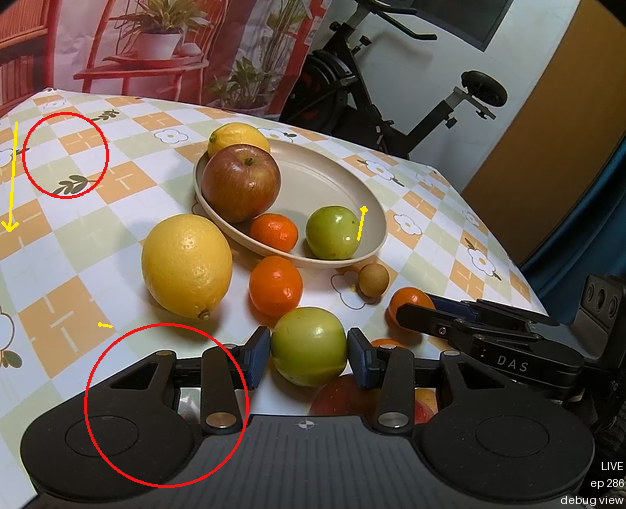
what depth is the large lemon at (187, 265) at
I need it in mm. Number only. 146
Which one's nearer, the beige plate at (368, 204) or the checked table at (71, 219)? checked table
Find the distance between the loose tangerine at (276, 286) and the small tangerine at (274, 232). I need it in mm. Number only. 49
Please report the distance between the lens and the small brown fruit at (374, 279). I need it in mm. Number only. 237
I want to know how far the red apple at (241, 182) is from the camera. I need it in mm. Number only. 201
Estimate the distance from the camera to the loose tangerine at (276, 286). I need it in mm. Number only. 184
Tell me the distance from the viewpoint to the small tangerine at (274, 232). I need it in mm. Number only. 216
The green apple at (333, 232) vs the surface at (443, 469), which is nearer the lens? surface at (443, 469)
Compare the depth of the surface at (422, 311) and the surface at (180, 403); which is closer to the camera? surface at (180, 403)
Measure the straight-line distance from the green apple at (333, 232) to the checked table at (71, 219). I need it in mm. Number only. 219
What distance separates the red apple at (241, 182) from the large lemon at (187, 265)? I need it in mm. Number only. 83
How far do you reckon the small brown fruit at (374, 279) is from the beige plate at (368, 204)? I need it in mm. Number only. 117
